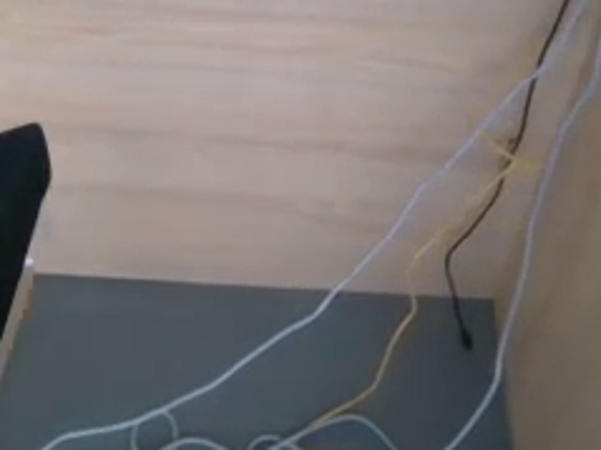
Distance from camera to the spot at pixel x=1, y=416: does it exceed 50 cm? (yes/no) Yes.
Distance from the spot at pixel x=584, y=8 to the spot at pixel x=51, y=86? Approx. 64.3 cm.
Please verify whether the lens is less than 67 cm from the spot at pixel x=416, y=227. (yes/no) No.
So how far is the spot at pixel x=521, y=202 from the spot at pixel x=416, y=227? Approx. 15.7 cm.
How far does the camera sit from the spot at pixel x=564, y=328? Approx. 101.7 cm.
